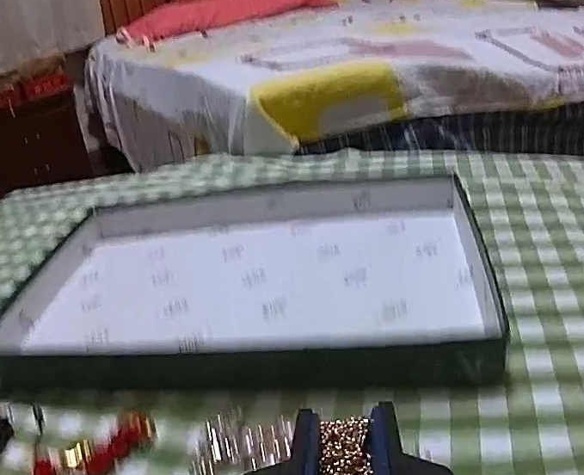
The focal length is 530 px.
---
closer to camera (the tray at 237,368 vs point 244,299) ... the tray at 237,368
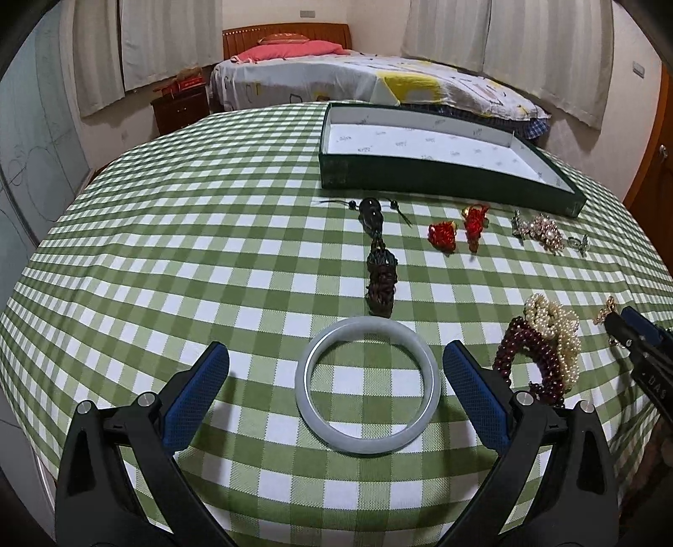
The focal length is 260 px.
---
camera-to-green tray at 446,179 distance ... 20.9 cm
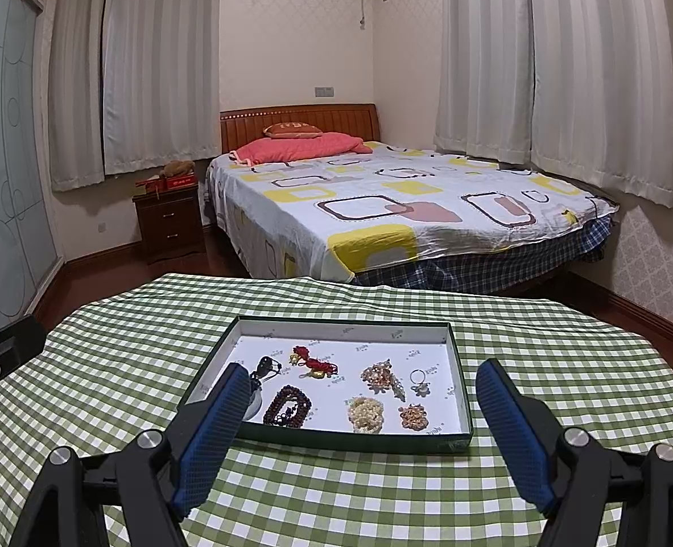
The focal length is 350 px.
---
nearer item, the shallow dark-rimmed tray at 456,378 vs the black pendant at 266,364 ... the shallow dark-rimmed tray
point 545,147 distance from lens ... 150.2 cm
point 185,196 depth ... 213.6 cm
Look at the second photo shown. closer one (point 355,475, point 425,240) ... point 355,475
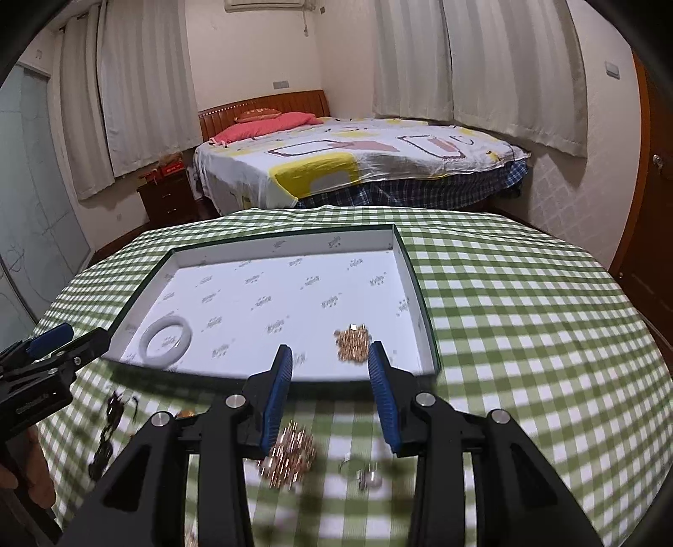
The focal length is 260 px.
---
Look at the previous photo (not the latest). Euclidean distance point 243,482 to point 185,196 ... 217.0 cm
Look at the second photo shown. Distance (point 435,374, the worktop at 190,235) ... 20.0 cm
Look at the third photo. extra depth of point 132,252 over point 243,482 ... 208.4 cm
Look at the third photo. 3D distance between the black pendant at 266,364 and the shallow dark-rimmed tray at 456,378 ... 25.7 cm
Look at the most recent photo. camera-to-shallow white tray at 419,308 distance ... 20.6 cm
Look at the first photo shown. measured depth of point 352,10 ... 189.2 cm
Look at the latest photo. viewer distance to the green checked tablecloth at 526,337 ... 19.2 cm
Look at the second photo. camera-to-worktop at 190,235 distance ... 18.7 cm
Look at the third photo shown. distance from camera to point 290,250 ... 92.5 cm
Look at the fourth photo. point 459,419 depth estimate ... 6.4 cm
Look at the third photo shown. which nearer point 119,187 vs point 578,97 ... point 578,97
